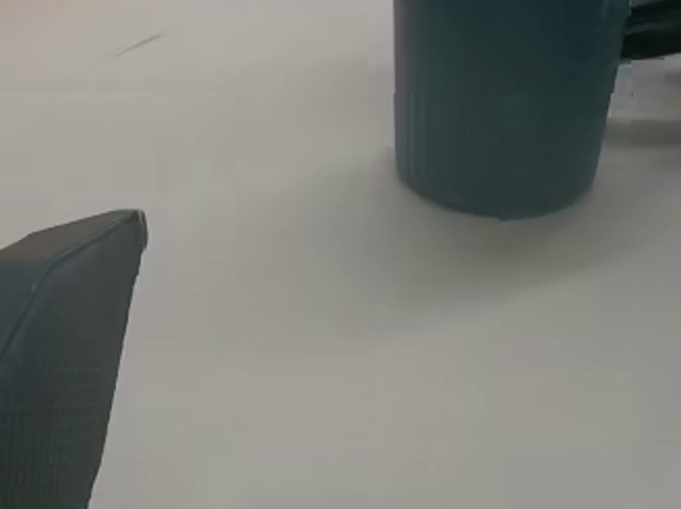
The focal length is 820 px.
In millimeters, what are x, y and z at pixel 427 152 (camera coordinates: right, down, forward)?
(30, -35, 279)

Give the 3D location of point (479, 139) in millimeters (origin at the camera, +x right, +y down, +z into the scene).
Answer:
(45, -38, 265)

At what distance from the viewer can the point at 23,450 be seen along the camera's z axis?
0.225 ft

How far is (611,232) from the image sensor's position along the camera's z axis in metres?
0.28

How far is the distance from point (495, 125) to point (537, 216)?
4.0 cm

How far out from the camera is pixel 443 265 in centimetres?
26.3

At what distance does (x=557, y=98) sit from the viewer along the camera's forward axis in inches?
10.02

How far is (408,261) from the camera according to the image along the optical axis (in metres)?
0.27

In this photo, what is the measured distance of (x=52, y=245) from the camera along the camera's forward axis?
83mm

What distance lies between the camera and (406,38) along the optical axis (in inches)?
10.45

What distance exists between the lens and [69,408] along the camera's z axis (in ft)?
0.25

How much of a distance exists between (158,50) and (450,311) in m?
0.25

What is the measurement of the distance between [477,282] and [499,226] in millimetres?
35

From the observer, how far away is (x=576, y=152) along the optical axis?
0.27 metres

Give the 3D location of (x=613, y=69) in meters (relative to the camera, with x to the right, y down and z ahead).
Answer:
(0.091, -0.062, 0.266)
